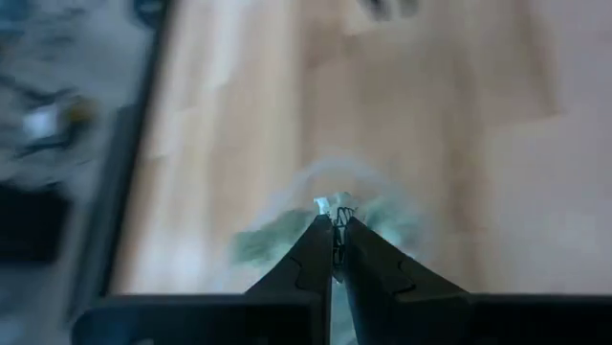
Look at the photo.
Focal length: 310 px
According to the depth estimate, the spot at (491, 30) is twenty-one centimetres from the camera.
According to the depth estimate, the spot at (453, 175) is nineteen centimetres from the camera.
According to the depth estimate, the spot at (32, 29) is three hundred forty-four centimetres from the camera.
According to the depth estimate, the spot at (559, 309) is three centimetres from the camera.
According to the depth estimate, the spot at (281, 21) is thirty-one centimetres from the camera.
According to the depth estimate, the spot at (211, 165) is thirty centimetres from the camera.
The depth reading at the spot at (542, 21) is nineteen centimetres.
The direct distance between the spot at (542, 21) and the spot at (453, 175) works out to eleven centimetres.
